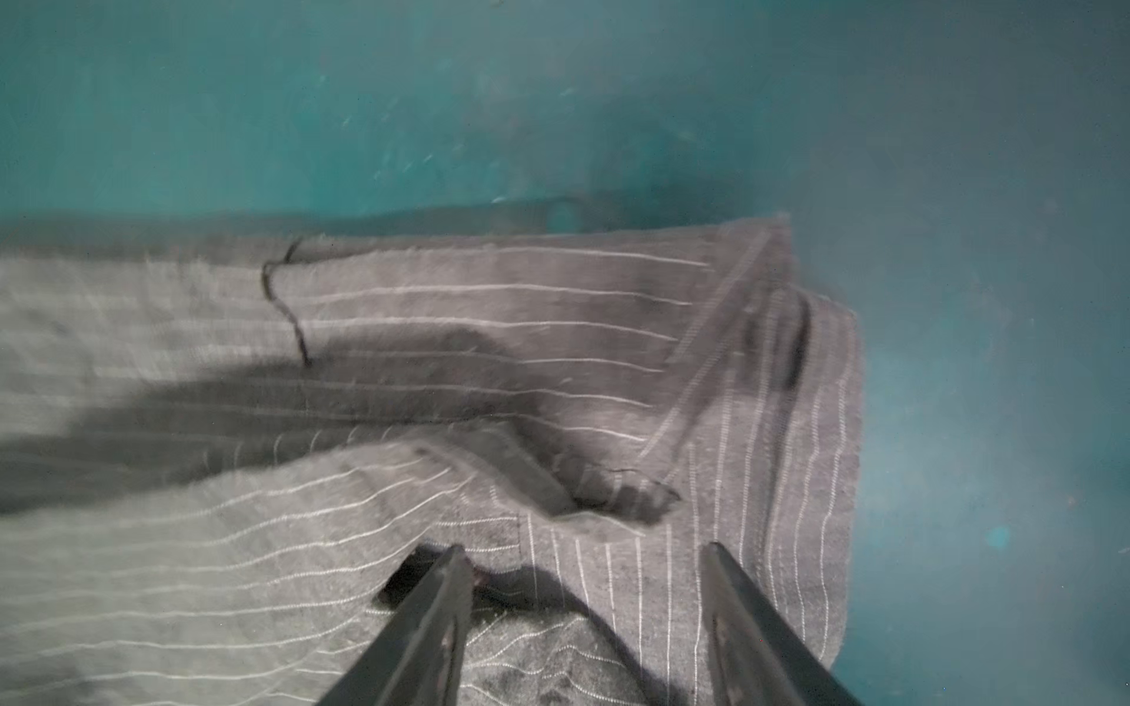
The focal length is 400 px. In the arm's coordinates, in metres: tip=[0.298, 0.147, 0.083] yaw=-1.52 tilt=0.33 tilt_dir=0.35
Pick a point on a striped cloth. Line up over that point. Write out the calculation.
Striped cloth: at (578, 405)
Where the gripper would land: (580, 475)
Error right in the image: about -0.001 m
Error up in the image: about 0.023 m
Image right, in the arm's axes = (cos(yaw), sin(yaw)) = (cos(-1.52), sin(-1.52)) = (0.051, -0.999)
Image up, in the arm's axes = (-sin(yaw), cos(yaw)) = (0.999, 0.051)
Move = error right * image right + error up * image up = -0.001 * (0.051, -0.999) + 0.023 * (0.999, 0.051) = (0.023, 0.002) m
New position = tip + move = (0.298, 0.147) + (0.023, 0.002) = (0.321, 0.149) m
Length of the move = sqrt(0.023^2 + 0.002^2) = 0.023 m
Lined up before the move (within 0.02 m)? 0.023 >= 0.02, so no
